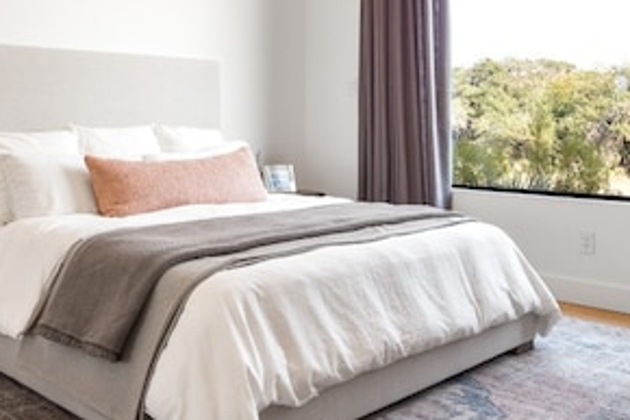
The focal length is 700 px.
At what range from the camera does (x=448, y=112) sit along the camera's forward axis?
447 centimetres

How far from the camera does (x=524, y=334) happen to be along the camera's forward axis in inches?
130

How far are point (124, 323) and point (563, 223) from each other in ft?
9.77

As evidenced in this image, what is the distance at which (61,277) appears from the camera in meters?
2.28

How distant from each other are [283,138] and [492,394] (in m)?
2.81

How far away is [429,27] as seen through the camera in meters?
4.40

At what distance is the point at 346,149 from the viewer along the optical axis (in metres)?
5.05

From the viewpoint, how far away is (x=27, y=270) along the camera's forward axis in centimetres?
245

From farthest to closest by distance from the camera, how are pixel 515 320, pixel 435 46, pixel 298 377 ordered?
pixel 435 46
pixel 515 320
pixel 298 377

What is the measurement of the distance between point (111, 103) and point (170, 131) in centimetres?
42

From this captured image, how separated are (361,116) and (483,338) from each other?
6.94 feet

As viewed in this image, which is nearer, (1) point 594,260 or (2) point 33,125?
(2) point 33,125

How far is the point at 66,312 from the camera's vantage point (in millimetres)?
2198

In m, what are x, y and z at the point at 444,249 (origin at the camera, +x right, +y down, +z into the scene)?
(0.46, 0.14, 2.81)

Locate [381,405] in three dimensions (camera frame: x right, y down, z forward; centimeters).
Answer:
(20, 65, 252)

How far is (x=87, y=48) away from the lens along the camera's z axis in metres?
3.88

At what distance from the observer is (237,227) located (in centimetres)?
261

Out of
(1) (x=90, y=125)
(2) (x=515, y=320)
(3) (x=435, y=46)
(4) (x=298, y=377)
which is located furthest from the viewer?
(3) (x=435, y=46)

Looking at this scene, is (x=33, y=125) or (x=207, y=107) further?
(x=207, y=107)

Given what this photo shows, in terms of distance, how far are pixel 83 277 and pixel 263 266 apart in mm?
593

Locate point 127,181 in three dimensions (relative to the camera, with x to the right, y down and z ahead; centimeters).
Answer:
(-84, -12, 304)

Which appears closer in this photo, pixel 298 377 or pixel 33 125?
pixel 298 377

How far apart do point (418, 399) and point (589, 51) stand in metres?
2.49
